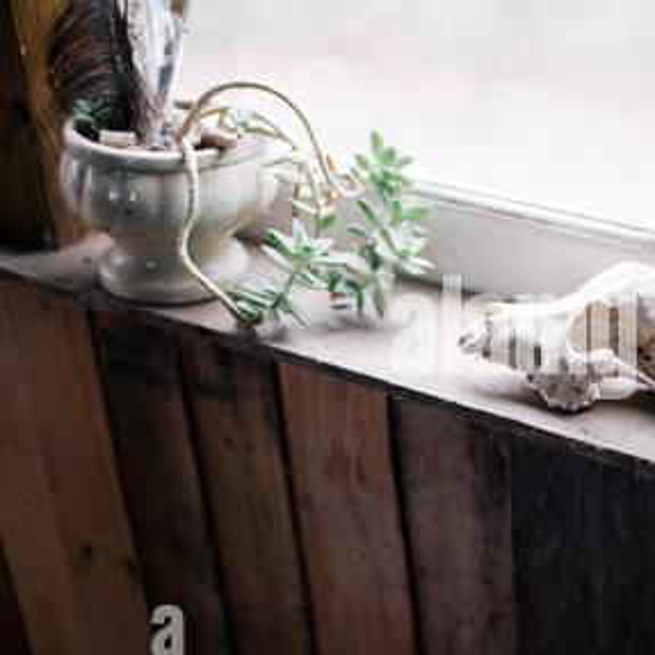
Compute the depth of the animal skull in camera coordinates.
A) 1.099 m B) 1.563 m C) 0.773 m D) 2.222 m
A)
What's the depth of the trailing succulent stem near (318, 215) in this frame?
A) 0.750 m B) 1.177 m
B)
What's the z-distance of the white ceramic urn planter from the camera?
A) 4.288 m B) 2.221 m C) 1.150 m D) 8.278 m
C)
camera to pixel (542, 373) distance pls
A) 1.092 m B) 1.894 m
A)
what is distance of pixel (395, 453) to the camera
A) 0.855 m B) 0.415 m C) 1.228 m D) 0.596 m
C)
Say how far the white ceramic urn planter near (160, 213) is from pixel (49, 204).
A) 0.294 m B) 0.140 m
B)
